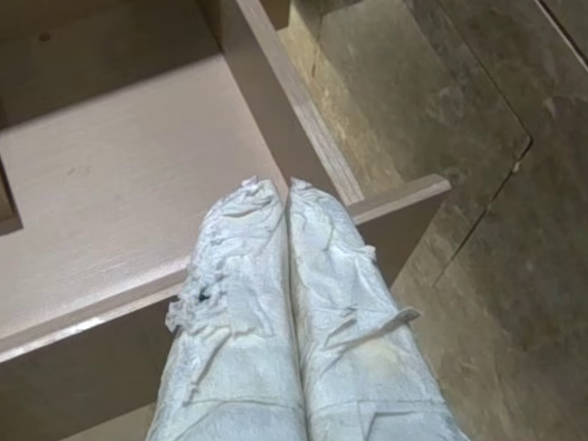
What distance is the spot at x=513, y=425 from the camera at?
71.0 centimetres.

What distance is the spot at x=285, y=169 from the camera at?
68.4 centimetres.

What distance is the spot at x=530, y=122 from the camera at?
51.1 centimetres.

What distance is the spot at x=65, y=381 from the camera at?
47.4 centimetres.

